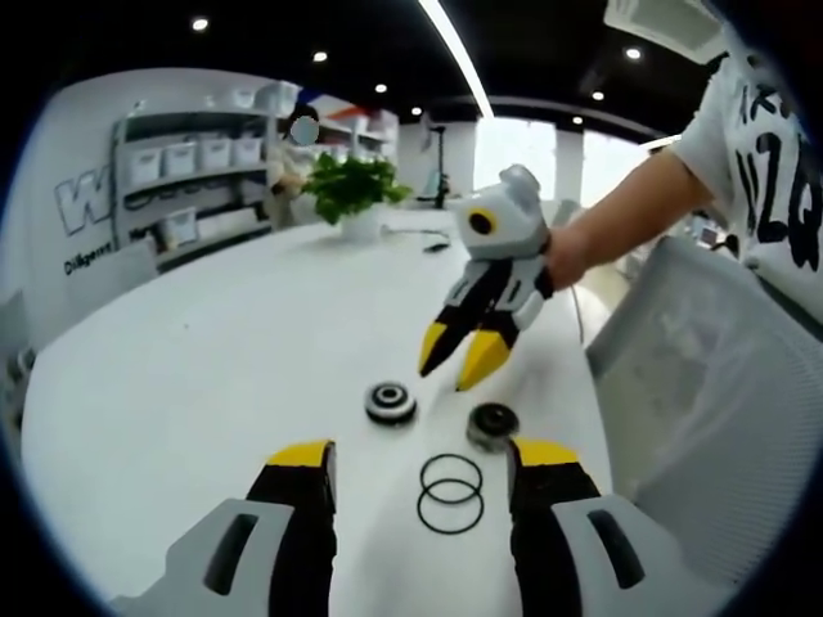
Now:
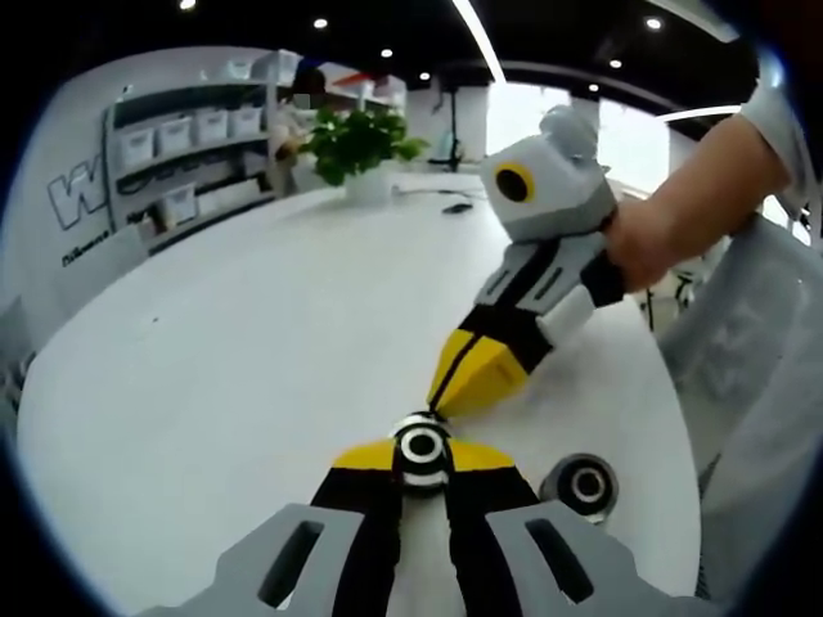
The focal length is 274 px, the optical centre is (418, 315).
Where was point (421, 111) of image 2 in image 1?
[410, 149]
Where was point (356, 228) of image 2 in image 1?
[351, 263]
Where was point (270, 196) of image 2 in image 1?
[267, 225]
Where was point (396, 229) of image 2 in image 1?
[383, 265]
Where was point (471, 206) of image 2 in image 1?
[448, 245]
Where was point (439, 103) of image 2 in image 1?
[427, 142]
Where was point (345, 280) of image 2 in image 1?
[344, 304]
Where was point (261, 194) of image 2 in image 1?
[258, 223]
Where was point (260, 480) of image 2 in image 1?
[289, 420]
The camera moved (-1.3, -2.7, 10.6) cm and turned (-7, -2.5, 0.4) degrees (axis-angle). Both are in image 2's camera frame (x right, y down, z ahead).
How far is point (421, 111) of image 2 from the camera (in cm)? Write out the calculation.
In image 1: (410, 149)
Lens distortion: too large to triangulate
Estimated depth ≈ 371.6 cm
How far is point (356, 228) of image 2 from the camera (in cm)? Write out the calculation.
In image 1: (351, 263)
Lens distortion: small
Corrected for the turn = (351, 263) rotated by (7, 2.5, -0.4) degrees = (361, 228)
Shift in x = 361 - 356 = 5 px, too small to triangulate
Estimated depth ≈ 50.2 cm
